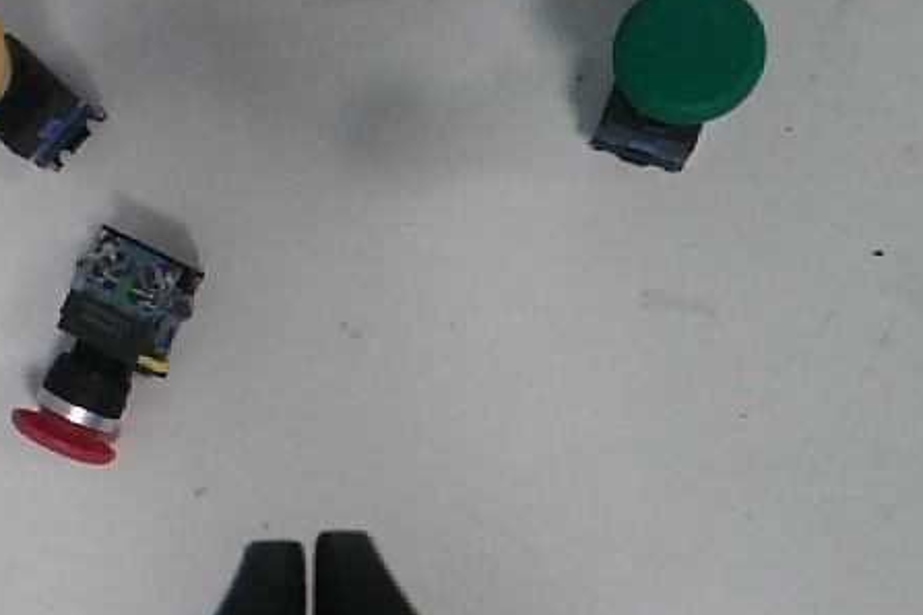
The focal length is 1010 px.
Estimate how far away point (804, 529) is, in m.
0.328
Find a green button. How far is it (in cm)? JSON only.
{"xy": [690, 42], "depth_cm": 26.7}
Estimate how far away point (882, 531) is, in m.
0.324
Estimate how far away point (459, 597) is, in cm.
34.8
